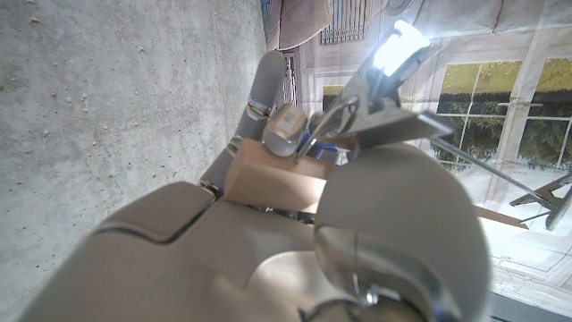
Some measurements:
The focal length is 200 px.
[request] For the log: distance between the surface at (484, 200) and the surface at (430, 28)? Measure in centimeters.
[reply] ~47.7 centimeters.
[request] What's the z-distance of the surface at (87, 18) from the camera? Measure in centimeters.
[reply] ~32.9 centimeters.
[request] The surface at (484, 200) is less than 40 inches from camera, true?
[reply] Yep.
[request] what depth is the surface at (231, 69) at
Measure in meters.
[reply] ~0.675 meters.
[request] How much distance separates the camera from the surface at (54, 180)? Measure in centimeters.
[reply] ~32.1 centimeters.
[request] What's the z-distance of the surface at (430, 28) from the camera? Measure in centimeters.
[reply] ~54.2 centimeters.
